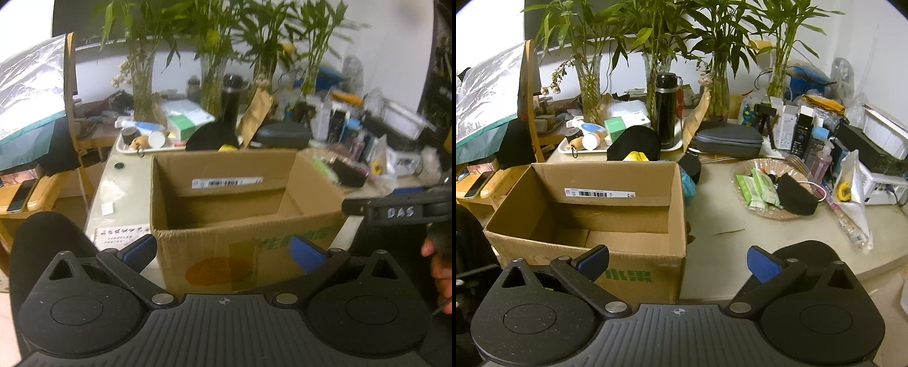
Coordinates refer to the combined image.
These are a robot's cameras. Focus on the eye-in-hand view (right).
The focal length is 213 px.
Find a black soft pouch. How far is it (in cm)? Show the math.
Pixel: (634, 143)
Opposite edges: (612, 143), (660, 143)
Size in pixels = 660 - 612 = 48 px
True size ~ 12.3 cm
Distance from the camera = focal length * true size / size in pixels = 213 * 12.3 / 48 = 54.6 cm
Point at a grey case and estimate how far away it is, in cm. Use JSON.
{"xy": [727, 140], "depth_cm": 58.9}
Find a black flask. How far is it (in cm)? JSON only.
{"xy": [666, 113], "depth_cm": 59.9}
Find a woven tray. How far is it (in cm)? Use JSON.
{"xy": [741, 172], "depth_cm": 57.1}
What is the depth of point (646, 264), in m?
0.20
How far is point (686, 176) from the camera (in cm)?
44.5
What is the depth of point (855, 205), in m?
0.39
